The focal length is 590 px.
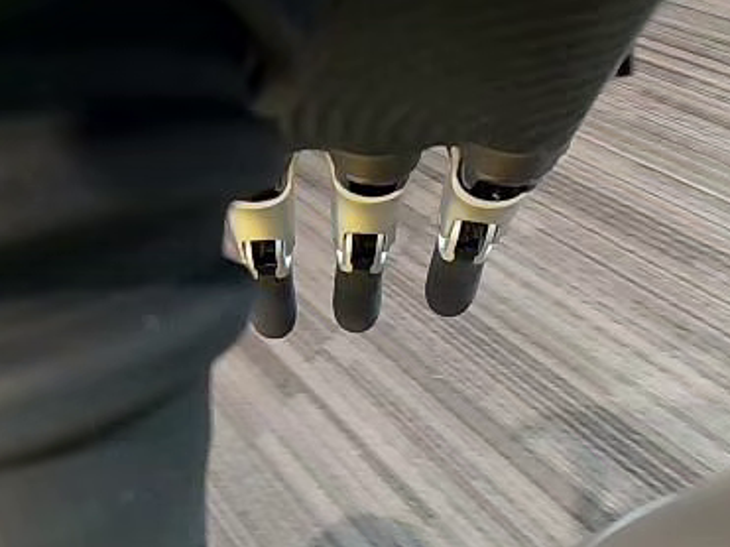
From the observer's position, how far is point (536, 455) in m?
0.585

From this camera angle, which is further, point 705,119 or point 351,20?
point 705,119

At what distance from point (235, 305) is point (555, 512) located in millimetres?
575

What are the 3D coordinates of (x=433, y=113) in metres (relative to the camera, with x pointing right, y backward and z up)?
(0.009, -0.081, 0.020)

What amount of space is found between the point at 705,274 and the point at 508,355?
19.6 cm

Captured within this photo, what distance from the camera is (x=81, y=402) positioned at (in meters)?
0.051

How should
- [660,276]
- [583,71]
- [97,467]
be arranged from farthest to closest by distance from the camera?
1. [660,276]
2. [583,71]
3. [97,467]

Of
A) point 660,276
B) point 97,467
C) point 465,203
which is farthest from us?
point 660,276

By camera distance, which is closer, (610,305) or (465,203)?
(465,203)

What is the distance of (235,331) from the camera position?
0.209 ft

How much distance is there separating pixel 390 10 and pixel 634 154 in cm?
68.1

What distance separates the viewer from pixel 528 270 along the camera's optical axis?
67.3cm

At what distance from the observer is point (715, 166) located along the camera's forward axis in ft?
2.076

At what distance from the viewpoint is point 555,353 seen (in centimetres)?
62.0

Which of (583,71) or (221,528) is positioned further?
(221,528)

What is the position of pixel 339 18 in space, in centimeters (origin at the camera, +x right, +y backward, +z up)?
(-0.3, -6.4, 2.5)

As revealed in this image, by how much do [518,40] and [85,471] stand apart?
0.065 metres

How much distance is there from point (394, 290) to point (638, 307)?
270mm

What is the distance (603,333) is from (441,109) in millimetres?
580

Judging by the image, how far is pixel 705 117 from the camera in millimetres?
659

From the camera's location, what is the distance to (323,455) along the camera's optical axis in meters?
0.692

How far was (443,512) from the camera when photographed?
60.0cm

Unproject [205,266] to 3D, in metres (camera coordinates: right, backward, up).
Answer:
(-0.016, -0.060, 0.001)
